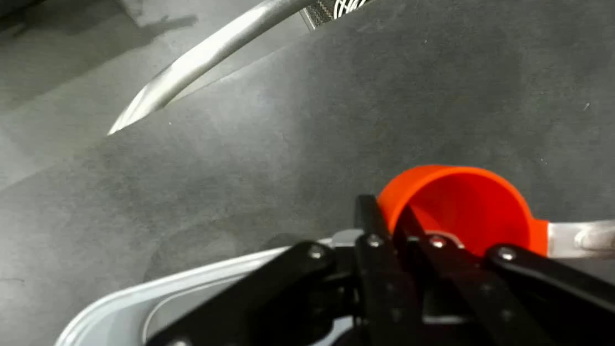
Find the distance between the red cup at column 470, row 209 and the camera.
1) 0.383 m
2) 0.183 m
2
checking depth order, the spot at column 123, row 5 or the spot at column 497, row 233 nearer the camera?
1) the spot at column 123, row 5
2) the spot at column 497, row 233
2
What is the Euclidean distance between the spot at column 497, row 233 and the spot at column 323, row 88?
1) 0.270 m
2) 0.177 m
2
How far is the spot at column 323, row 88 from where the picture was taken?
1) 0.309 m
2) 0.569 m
1
